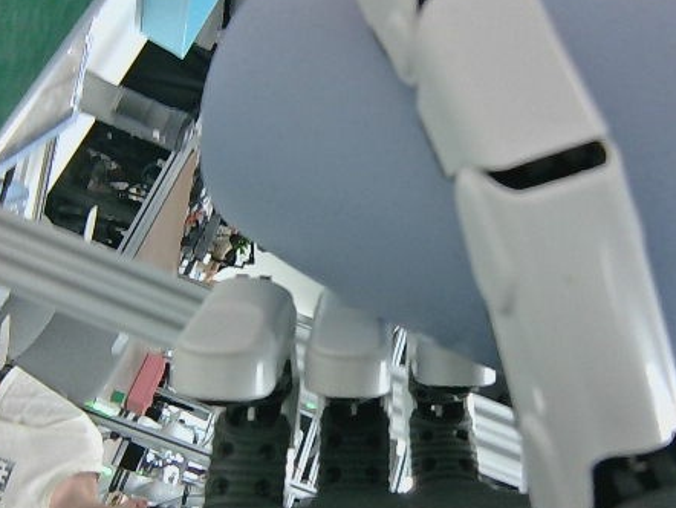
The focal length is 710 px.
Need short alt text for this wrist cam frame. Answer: A robotic hand with white and black fingers next to a large smooth rounded object, with a cluttered workspace behind.
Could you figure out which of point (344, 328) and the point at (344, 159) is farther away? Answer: Point (344, 328).
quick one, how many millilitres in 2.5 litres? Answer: 2500 mL
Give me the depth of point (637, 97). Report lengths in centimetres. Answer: 8.7 cm.
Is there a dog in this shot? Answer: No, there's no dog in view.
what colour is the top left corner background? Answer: Dark green
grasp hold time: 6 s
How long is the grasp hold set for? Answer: The grasp hold is set for 6 s.
